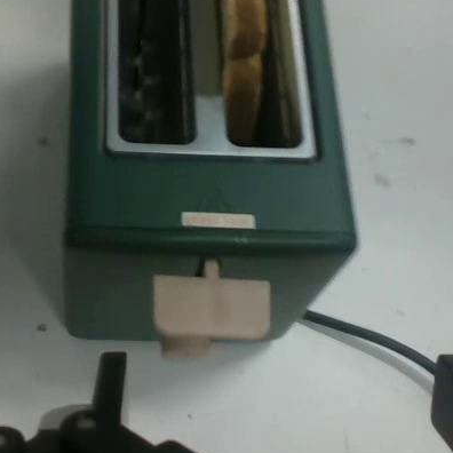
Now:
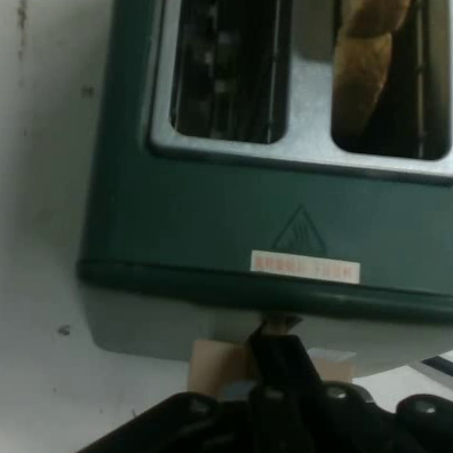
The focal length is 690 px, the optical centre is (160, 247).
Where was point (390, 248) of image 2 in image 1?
[272, 205]
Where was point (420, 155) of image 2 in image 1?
[286, 146]
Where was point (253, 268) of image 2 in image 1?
[184, 223]
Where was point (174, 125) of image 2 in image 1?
[122, 136]
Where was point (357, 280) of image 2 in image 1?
[253, 226]
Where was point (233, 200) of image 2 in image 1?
[167, 182]
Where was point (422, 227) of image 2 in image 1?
[291, 190]
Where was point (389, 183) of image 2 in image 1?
[267, 164]
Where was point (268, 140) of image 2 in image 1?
[185, 141]
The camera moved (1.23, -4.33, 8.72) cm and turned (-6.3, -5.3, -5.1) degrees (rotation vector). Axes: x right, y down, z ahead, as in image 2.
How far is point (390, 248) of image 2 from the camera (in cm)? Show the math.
Same point in image 1: (272, 205)
Lens distortion: small
Without the rotation = (272, 205) rotated by (6.3, 5.3, 5.1) degrees = (347, 140)
Shift in y = 140 − 248 = -108 px
Pixels from centre = 140 − 247 = -107 px
Depth = (focal length × move down − pixels from centre × move ahead) ÷ shift = (690 × (-4.33) − (-107) × 8.72) ÷ (-108) = (-2987.7 − (-933.04)) ÷ (-108) = -2054.66 ÷ (-108) = 19.0 cm
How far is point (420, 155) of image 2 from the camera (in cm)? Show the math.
Same point in image 1: (286, 146)
Lens distortion: small
Without the rotation = (286, 146) rotated by (6.3, 5.3, 5.1) degrees = (369, 79)
Shift in y = 79 − 155 = -76 px
Pixels from centre = 79 − 247 = -168 px
Depth = (focal length × move down − pixels from centre × move ahead) ÷ shift = (690 × (-4.33) − (-168) × 8.72) ÷ (-76) = (-2987.7 − (-1464.96)) ÷ (-76) = -1522.74 ÷ (-76) = 20.0 cm
